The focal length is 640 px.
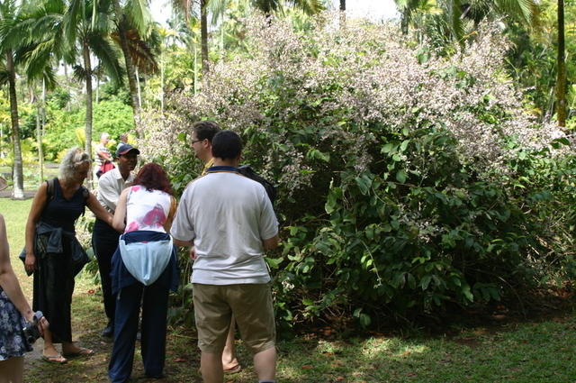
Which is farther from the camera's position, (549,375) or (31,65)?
(31,65)

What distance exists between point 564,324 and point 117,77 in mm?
28289

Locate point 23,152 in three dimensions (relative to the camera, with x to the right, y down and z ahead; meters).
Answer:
(-16.13, -2.36, 39.09)

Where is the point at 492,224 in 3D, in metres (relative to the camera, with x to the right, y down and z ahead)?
(1.92, 0.31, 6.01)

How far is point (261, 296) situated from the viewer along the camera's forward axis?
3873mm

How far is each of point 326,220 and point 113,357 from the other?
7.58ft

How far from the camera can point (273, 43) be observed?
6.48 m

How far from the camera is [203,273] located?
3.86 metres

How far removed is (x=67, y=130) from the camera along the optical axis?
53.1 m

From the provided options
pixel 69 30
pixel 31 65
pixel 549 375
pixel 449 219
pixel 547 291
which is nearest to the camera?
pixel 549 375

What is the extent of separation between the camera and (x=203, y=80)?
22.2 ft

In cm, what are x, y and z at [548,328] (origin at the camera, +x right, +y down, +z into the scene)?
(242, 127, 595)

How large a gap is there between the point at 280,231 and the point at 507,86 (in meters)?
2.83

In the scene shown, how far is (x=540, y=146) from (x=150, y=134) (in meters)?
4.13

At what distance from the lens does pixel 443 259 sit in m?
5.71

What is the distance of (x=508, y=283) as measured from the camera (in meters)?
6.40

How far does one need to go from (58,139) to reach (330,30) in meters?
48.5

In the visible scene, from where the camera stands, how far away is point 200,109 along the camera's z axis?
6.62m

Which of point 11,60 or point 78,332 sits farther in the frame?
point 11,60

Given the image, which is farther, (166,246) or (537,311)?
(537,311)

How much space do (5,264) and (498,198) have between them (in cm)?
431

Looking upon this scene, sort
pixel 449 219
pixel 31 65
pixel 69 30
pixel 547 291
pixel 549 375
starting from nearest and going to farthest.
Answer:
1. pixel 549 375
2. pixel 449 219
3. pixel 547 291
4. pixel 69 30
5. pixel 31 65

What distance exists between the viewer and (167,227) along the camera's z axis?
16.6 feet
